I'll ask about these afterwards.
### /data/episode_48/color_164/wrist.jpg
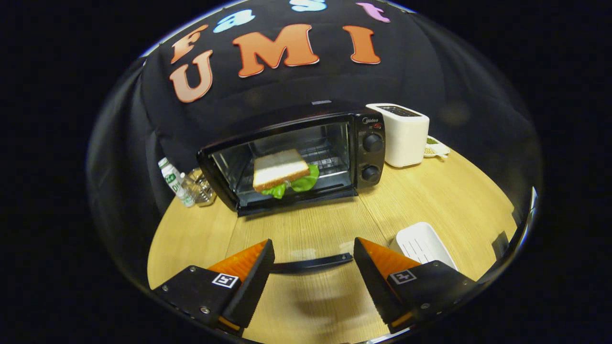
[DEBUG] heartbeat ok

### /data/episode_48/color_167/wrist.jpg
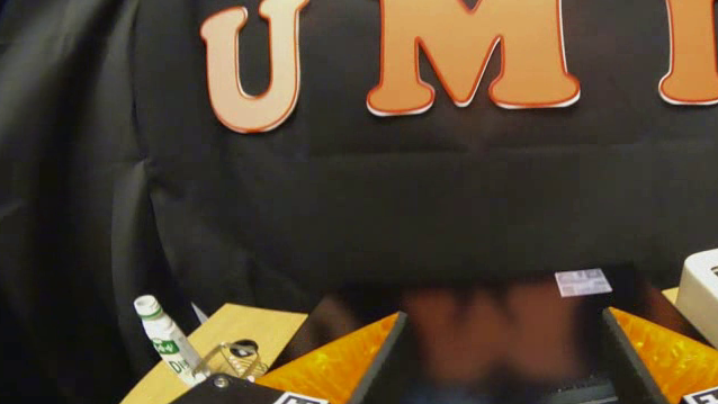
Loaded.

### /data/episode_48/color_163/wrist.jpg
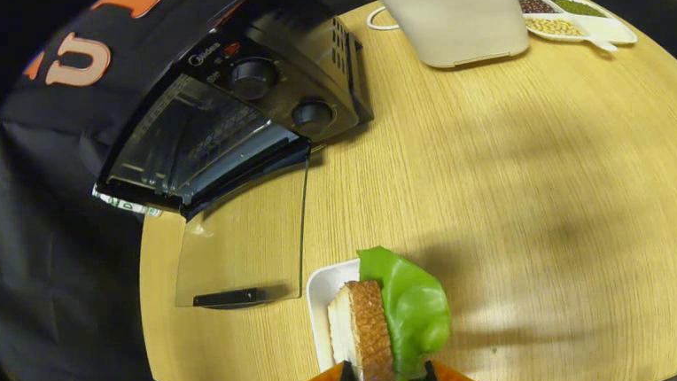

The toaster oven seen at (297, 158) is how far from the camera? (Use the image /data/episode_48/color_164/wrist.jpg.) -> 301 mm
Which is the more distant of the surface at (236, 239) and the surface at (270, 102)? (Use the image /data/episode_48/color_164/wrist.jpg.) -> The surface at (270, 102)
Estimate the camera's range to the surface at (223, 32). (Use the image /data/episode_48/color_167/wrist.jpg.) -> 684 mm
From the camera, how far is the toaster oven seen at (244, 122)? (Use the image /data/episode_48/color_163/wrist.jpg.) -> 391 mm
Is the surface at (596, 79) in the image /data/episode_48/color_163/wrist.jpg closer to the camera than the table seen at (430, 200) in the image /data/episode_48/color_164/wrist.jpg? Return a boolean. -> True
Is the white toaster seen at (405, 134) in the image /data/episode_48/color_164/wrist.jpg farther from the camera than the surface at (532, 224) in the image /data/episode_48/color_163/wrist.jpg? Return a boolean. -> True
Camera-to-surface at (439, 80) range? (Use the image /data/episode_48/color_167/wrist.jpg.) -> 551 mm
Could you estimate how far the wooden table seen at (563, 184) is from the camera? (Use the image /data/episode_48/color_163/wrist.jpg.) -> 175 mm
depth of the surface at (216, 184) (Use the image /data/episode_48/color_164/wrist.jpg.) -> 259 mm
